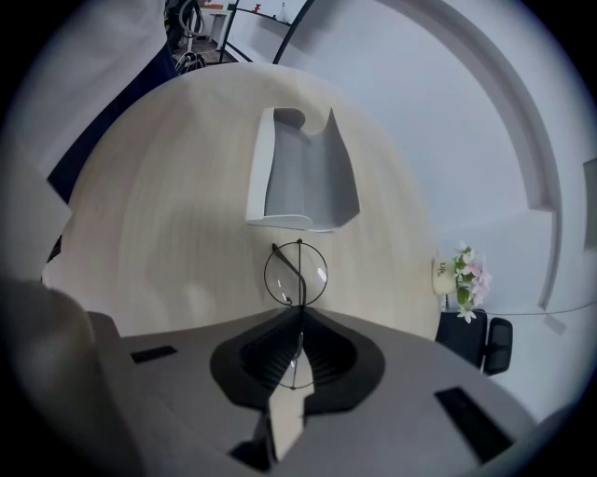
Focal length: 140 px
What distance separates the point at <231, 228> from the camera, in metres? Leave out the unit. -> 0.115
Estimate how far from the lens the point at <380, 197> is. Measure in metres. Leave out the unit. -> 0.246
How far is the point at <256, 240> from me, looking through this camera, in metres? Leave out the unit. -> 0.124
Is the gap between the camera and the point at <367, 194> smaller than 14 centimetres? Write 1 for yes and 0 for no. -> 0
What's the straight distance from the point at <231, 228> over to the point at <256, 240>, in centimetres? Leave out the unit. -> 2.4
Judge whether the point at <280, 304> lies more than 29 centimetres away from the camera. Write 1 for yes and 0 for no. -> 0
